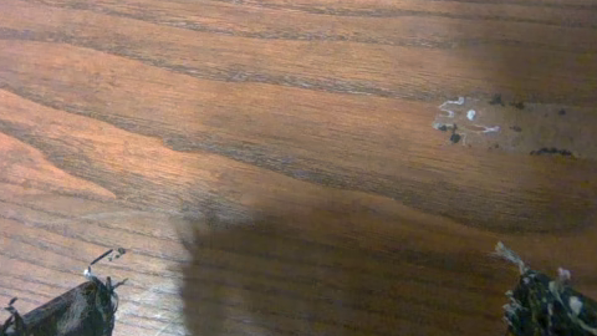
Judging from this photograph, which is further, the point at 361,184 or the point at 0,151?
the point at 0,151

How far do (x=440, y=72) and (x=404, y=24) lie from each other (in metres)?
0.020

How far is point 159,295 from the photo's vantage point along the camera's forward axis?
0.121m

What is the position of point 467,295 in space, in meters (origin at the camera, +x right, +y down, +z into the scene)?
(0.045, 0.034, 0.107)

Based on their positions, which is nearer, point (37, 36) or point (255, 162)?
point (255, 162)

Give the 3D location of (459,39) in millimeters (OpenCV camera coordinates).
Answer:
(50, -40, 125)

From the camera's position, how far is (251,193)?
124mm

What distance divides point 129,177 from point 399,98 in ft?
0.295

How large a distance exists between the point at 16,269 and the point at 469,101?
6.03 inches

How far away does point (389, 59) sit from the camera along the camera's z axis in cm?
12.7

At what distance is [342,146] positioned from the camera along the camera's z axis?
12.3 cm

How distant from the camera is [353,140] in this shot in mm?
123

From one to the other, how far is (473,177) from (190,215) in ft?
0.278

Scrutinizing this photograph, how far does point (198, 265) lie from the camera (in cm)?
12.1

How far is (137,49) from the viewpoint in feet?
0.471

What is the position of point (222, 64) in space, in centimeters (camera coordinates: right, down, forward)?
(-2.6, -3.5, 13.6)

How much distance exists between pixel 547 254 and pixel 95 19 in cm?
16.8

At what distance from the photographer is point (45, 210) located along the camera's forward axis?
0.134 m

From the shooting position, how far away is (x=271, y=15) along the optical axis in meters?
0.138

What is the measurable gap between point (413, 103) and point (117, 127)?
0.098 metres
